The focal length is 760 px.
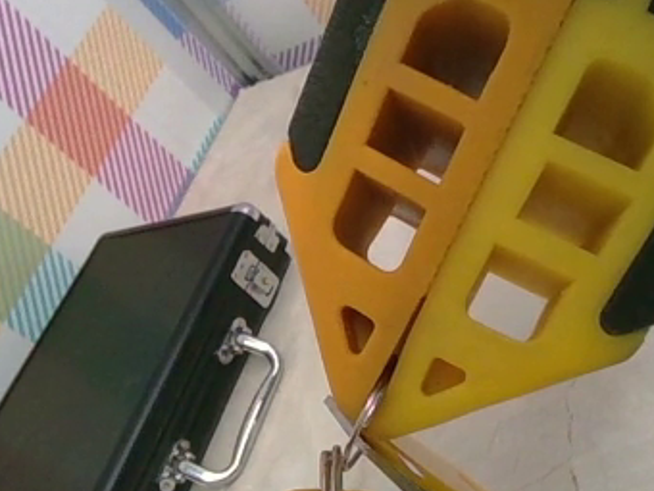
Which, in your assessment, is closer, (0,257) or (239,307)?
(239,307)

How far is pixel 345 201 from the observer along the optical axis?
100 mm

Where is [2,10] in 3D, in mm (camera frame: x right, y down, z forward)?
(-311, -225, 723)

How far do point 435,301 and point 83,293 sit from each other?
586 mm

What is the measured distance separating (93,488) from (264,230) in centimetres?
21.9

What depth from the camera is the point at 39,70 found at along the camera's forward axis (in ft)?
2.434

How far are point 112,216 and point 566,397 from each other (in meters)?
0.536

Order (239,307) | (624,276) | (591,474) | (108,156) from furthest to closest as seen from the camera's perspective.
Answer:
(108,156) > (239,307) > (591,474) > (624,276)

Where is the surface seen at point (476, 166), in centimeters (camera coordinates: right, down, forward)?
(1.8, -0.9, 9.1)

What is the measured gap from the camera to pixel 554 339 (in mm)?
94

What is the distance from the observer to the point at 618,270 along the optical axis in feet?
0.293

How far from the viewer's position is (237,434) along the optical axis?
0.497 meters

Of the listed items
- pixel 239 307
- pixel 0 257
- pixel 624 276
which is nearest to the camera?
pixel 624 276

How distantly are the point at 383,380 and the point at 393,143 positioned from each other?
3.2cm

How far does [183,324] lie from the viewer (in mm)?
515

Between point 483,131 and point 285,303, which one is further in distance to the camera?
point 285,303

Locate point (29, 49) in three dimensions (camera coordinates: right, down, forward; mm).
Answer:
(-291, -192, 738)

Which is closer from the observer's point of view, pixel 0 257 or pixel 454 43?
pixel 454 43

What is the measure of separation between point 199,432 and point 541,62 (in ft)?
1.501

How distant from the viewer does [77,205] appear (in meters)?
0.752

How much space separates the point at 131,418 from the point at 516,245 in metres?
0.429

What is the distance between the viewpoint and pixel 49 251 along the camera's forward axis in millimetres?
720

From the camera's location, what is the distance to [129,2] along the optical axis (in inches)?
33.15
